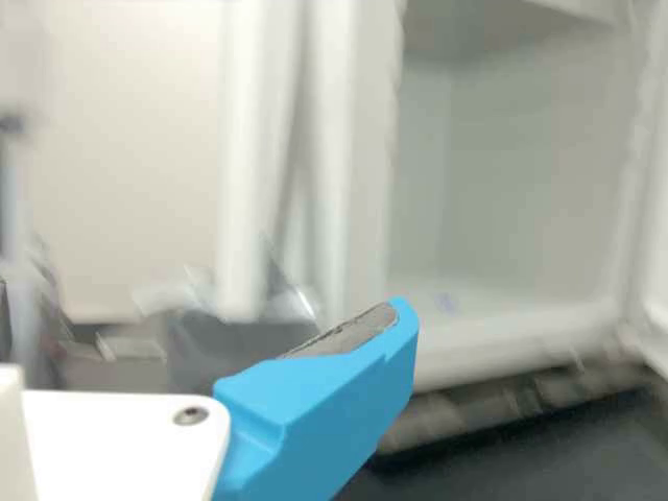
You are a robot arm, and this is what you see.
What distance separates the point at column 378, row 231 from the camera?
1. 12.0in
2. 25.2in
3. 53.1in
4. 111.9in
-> 1
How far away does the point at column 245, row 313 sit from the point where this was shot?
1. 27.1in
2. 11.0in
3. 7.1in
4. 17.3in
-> 2
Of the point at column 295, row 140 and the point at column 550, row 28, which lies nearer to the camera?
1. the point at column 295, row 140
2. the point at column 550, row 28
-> 1
